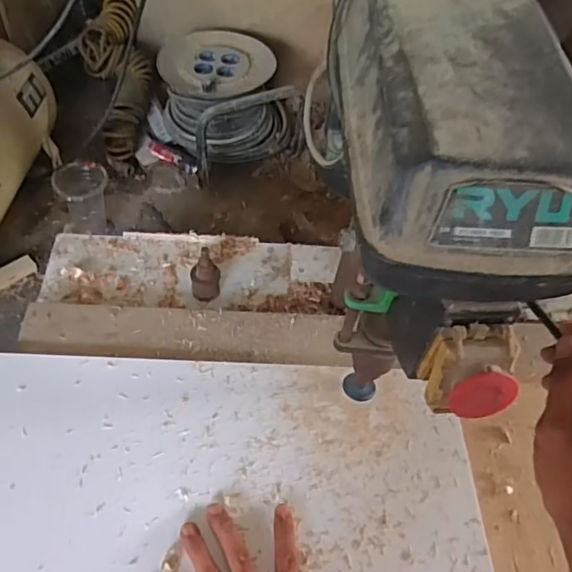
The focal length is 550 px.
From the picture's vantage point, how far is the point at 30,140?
92.2cm

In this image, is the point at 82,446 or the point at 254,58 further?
the point at 254,58

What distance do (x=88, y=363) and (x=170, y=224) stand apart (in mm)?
496

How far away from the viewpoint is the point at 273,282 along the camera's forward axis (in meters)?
0.69

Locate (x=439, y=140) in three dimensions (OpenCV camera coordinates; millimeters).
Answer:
(79, -76, 291)

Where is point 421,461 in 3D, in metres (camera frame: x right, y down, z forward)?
(0.133, 0.172, 0.548)

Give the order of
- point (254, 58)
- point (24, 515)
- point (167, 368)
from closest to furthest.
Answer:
point (24, 515)
point (167, 368)
point (254, 58)

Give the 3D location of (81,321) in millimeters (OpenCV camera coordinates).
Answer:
(-229, 40, 610)

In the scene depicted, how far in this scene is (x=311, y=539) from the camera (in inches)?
19.43

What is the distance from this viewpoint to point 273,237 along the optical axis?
41.08 inches

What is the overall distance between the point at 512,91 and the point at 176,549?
0.43m

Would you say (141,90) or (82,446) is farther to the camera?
(141,90)

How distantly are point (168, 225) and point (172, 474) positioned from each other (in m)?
0.60

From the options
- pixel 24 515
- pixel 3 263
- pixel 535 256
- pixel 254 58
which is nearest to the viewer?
pixel 535 256

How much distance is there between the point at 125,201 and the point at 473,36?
809mm

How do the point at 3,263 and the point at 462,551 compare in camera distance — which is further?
the point at 3,263

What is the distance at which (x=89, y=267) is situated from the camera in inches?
26.60

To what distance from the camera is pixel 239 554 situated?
1.523 feet

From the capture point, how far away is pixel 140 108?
1.08 m

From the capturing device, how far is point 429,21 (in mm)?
358

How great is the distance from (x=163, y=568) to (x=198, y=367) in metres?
0.20

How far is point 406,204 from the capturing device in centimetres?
29.2

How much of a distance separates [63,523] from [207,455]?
13.8 cm
